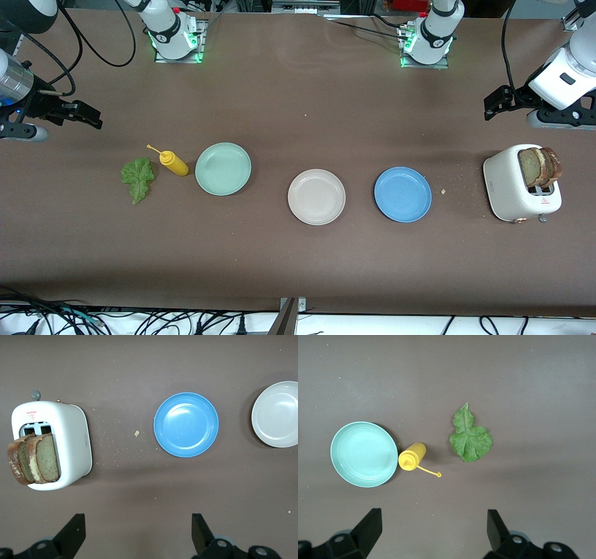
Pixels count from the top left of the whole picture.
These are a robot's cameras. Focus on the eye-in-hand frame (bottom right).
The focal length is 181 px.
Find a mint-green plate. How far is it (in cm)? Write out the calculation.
Location: (363, 453)
Edge pixels: (363, 422), (363, 487)
Size in pixels = 487 - 422 = 65 px
Real size: about 19.7 cm
Distance from the camera = focal length * real size / size in pixels = 181 * 19.7 / 65 = 54.9 cm
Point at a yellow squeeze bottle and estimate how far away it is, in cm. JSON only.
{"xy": [411, 458], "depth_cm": 39.9}
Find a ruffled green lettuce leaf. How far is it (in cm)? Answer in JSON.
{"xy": [469, 435], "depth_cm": 52.9}
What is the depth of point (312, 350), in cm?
49.5
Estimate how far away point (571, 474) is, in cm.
56.4
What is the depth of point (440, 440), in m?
0.55
